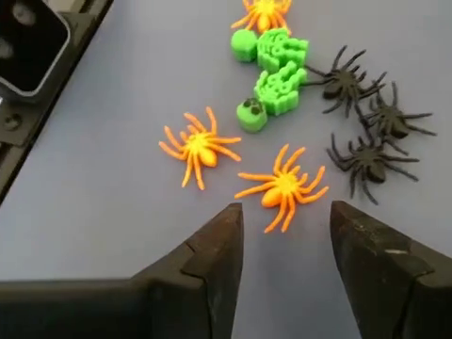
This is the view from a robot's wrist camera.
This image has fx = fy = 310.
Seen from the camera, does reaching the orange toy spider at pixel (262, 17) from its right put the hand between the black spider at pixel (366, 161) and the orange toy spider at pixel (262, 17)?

yes

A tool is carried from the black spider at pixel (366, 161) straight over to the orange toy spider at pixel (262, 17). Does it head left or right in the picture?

left

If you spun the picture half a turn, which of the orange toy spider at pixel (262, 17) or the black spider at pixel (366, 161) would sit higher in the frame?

the black spider

